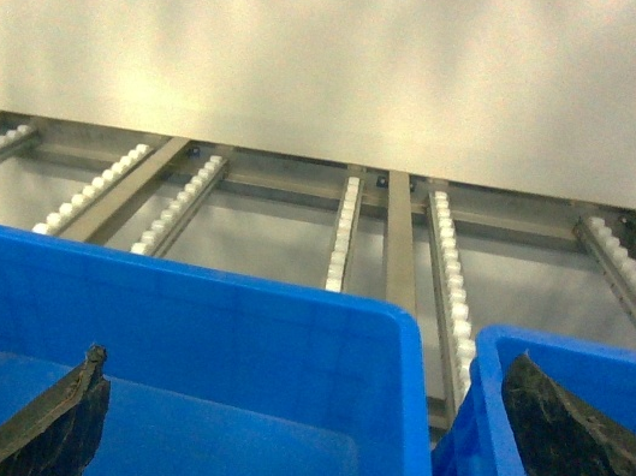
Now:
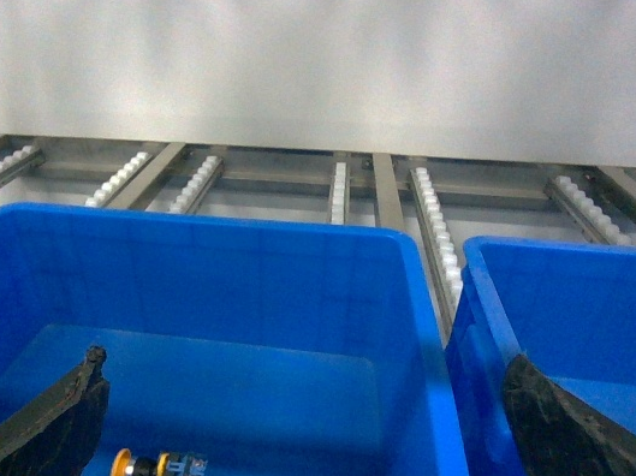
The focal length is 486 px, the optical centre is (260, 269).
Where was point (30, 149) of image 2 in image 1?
[26, 129]
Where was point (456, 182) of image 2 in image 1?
[477, 210]
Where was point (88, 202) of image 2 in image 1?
[70, 203]
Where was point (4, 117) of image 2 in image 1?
[1, 90]
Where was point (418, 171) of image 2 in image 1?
[438, 195]
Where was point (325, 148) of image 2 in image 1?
[339, 159]
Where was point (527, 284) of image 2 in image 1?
hidden
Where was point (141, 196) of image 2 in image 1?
[134, 195]
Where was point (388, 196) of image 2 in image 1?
[400, 226]
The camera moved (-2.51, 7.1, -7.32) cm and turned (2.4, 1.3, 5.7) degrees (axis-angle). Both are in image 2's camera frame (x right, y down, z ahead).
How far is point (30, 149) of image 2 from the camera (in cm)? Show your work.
Match in image 1: (26, 129)
Lens distortion: small
Corrected for the turn = (26, 129) rotated by (-2.4, -1.3, -5.7) degrees = (3, 174)
Disparity in x = 3 − 30 = -27 px
Pixels from centre = 3 − 260 = -257 px
Depth = (focal length × move right − pixels from centre × move ahead) / disparity = (486 × (-2.51) − (-257) × (-7.32)) / (-27) = (-1219.86 − 1881.24) / (-27) = -3101.1 / (-27) = 114.9 cm
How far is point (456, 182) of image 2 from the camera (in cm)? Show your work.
Match in image 1: (477, 210)
Lens distortion: small
Corrected for the turn = (477, 210) rotated by (-2.4, -1.3, -5.7) degrees = (457, 211)
Disparity in y = 211 − 182 = 29 px
Pixels from centre = 211 − 269 = -58 px
Depth = (focal length × move down − pixels from centre × move ahead) / disparity = (486 × 7.1 − (-58) × (-7.32)) / 29 = (3450.6 − 424.56) / 29 = 3026.04 / 29 = 104.3 cm
